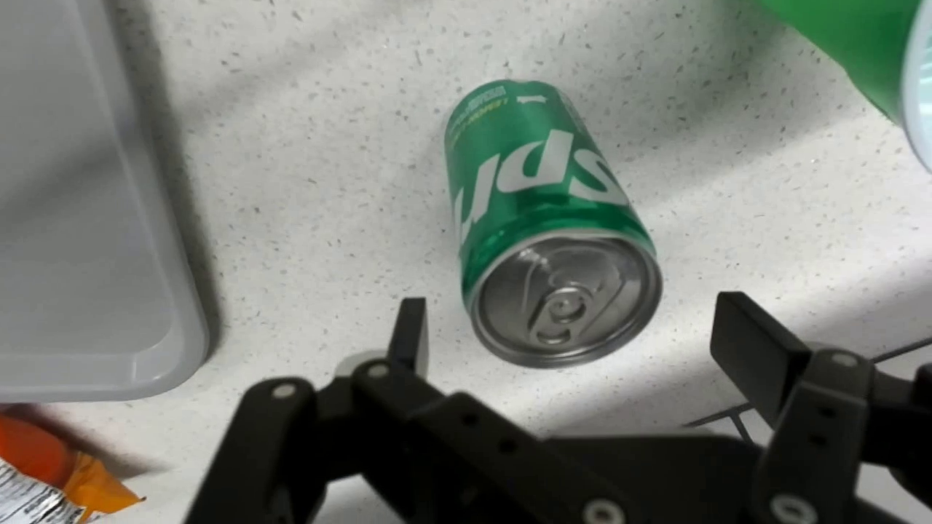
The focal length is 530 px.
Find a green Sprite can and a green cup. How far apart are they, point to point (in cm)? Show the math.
Green Sprite can: at (561, 282), depth ≈ 14.3 cm
Green cup: at (869, 33), depth ≈ 11.3 cm
Difference across the image ≈ 8.1 cm
Depth difference = 14.3 - 11.3 = 3.0 cm
Distance = sqrt(difference across the image^2 + depth difference^2) = sqrt(8.1^2 + 3.0^2) = 8.6 cm
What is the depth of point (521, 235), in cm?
13.5
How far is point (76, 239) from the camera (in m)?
0.238
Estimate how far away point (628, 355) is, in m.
0.325
